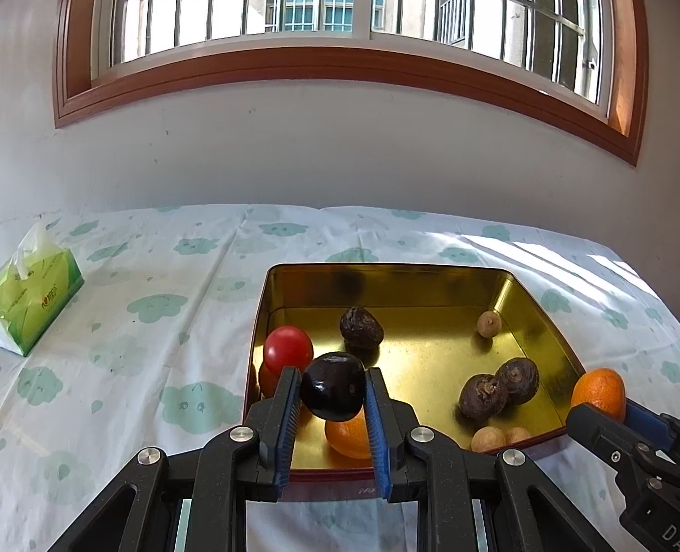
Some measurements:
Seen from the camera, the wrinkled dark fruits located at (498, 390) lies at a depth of 18 centimeters.
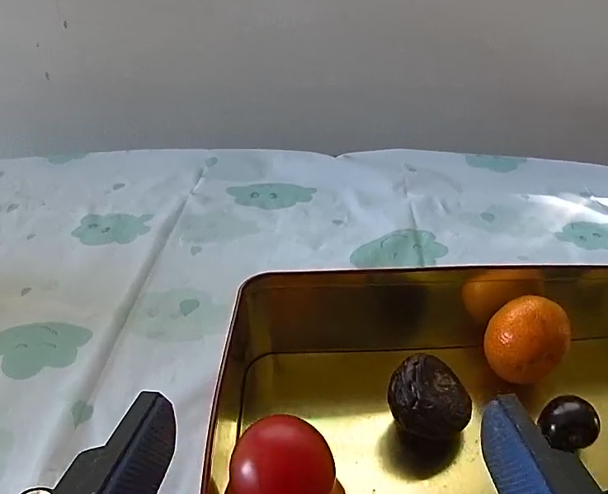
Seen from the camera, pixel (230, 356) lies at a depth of 18 centimeters.
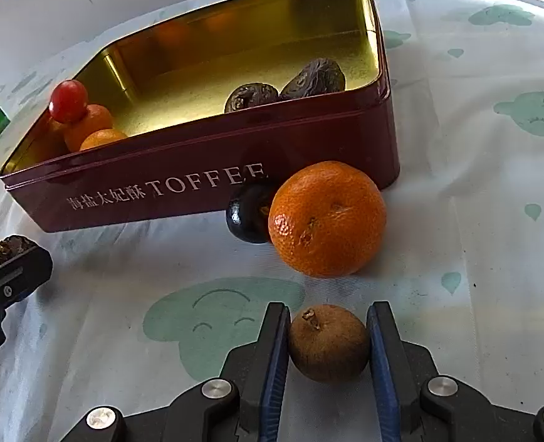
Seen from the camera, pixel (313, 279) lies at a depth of 15 centimeters.
